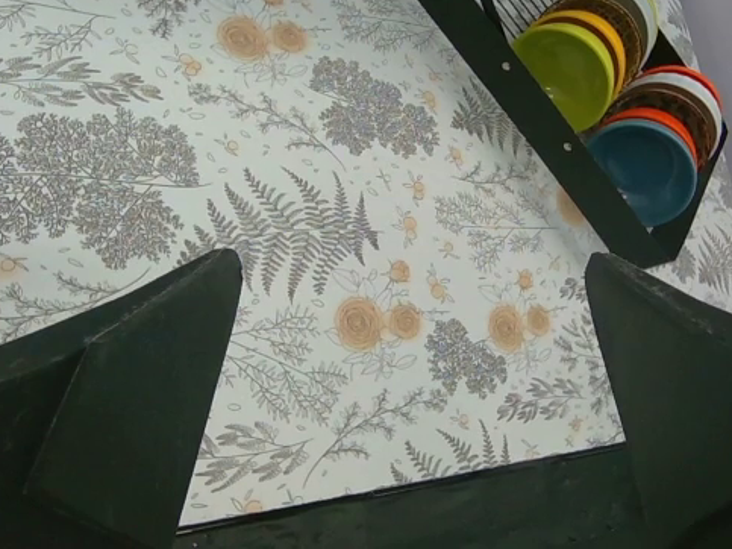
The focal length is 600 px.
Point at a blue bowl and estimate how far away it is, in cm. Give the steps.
Location: (643, 155)
Edges: (617, 121), (683, 209)
Size in the image = √((683 - 617)² + (209 - 121)²) = 110 px
Real size ≈ 11.0 cm
Distance from the camera = focal length · real size / size in the image = 600 · 11.0 / 110 = 60.0 cm
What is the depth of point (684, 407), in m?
0.095
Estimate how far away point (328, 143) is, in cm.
47.7
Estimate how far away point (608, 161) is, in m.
0.608
